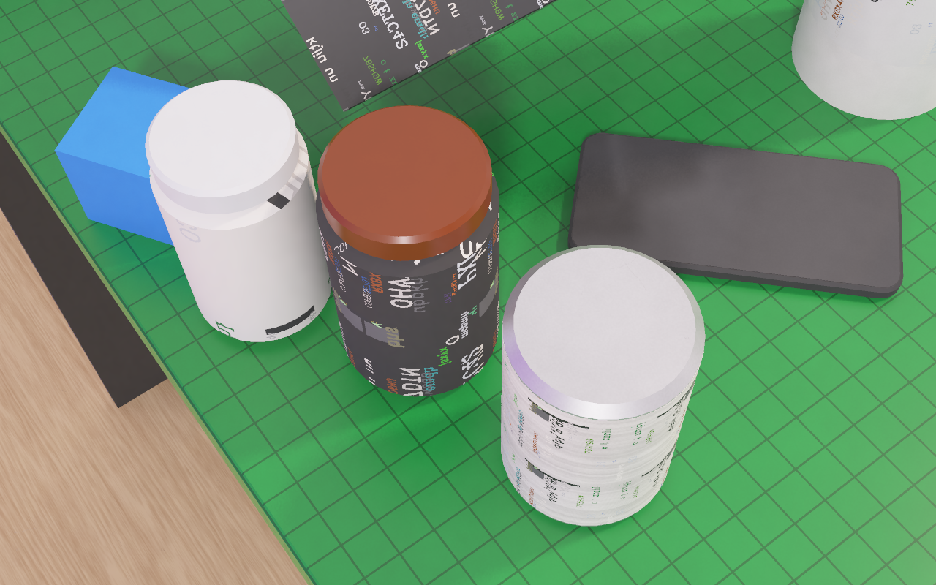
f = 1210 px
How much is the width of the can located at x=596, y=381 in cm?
7.1 centimetres
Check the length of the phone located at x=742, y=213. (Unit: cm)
15.8 centimetres
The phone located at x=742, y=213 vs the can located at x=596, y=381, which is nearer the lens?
the can
